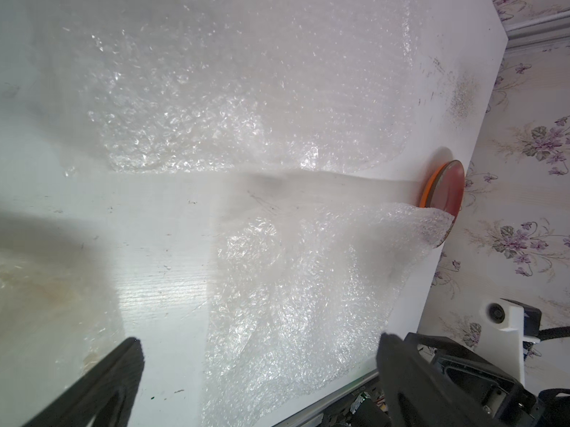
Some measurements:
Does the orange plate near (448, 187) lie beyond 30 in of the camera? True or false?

false

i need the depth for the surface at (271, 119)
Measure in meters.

Approximately 0.231 m.

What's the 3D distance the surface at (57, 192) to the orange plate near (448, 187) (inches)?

Roughly 22.8 in.

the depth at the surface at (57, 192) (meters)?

I'd say 0.145 m.

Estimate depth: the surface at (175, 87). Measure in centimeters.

I'd say 17.4 cm.

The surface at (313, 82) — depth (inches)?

About 9.9 in.

